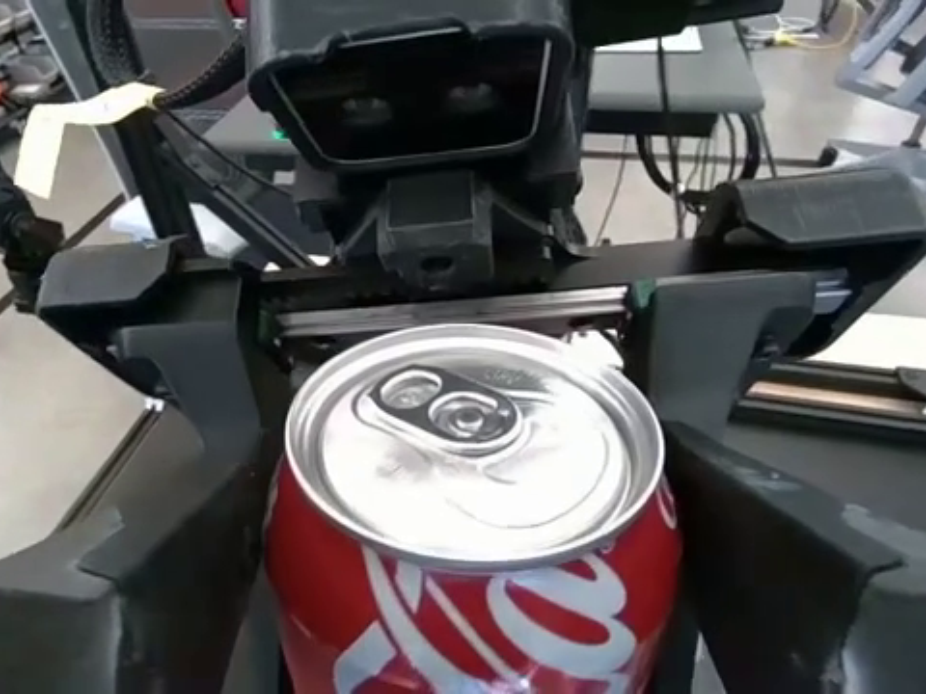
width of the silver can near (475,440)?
About 52 millimeters.
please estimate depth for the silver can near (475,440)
About 89 millimeters.
